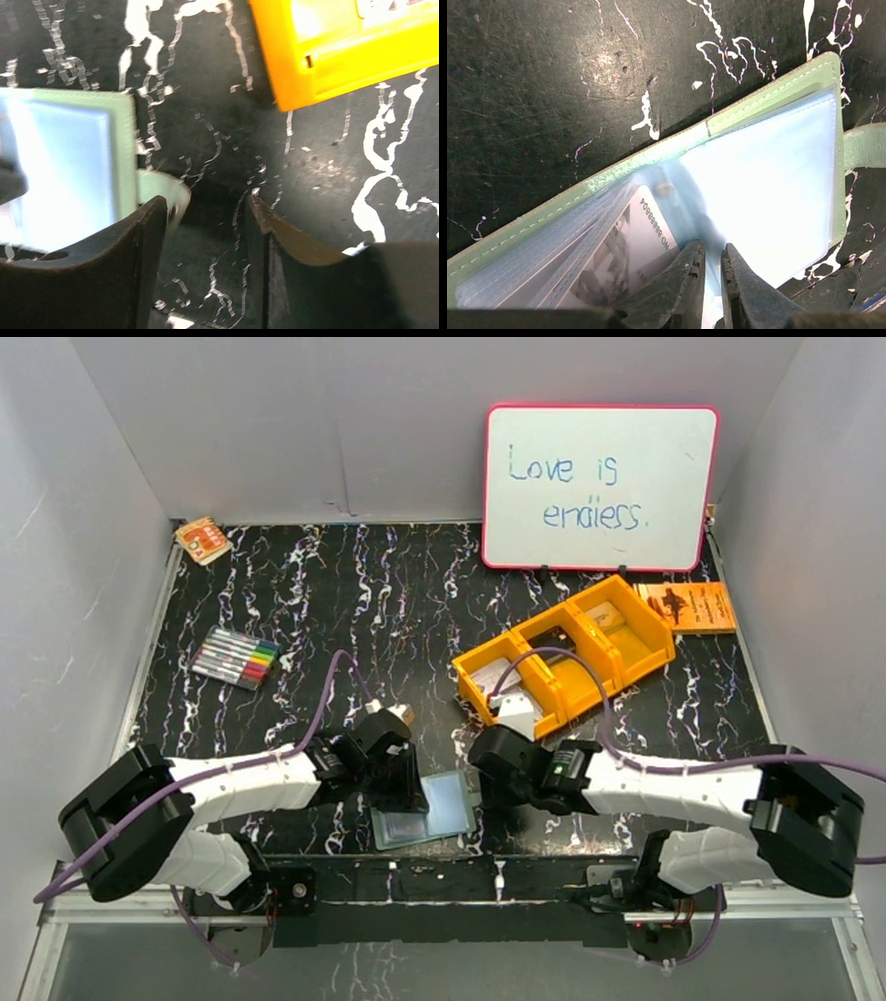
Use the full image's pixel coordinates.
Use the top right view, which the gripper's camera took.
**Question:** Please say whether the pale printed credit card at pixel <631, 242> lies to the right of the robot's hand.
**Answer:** no

